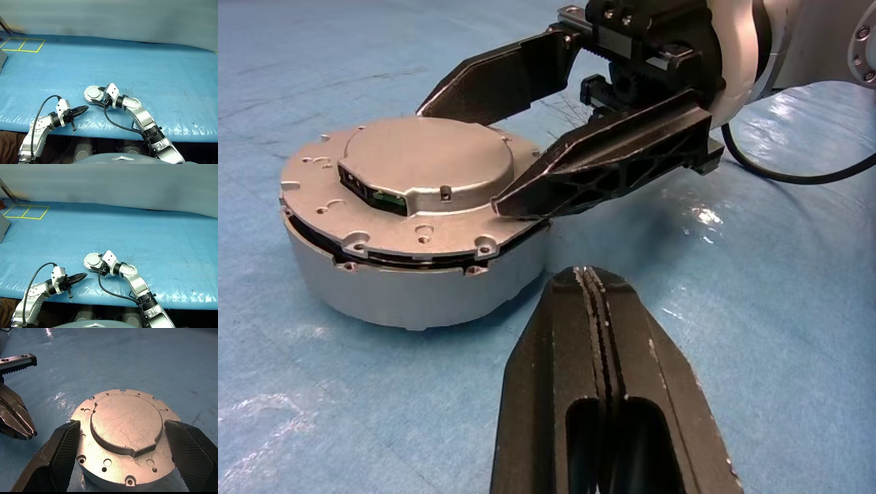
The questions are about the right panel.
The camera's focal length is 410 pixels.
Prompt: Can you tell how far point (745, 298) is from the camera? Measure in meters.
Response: 0.170 m from the camera.

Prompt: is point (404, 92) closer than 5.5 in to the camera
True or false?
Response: false

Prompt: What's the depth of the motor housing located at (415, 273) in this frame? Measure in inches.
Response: That's 4.4 in.

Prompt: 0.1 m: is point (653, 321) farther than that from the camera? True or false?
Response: false

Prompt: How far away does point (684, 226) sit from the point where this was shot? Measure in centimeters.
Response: Roughly 20.2 cm.

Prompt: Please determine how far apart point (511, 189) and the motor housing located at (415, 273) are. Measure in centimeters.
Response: It comes to 3.6 cm.

